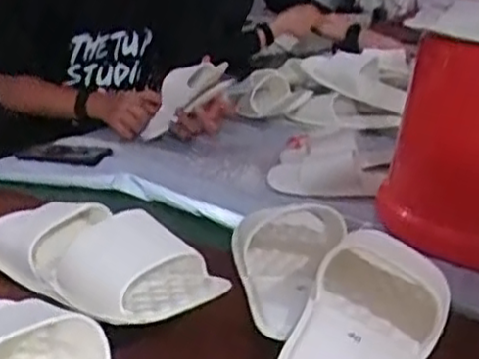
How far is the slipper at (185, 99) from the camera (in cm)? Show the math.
Edges: (140, 133), (225, 72)
Actual size parallel to the image plane ≈ 18.9 cm
Size in pixels = √((225 - 140)² + (133 - 72)²) = 105 px
Focal length ≈ 700 px
Distance = focal length × actual size / size in pixels = 700 × 18.9 / 105 = 126.0 cm
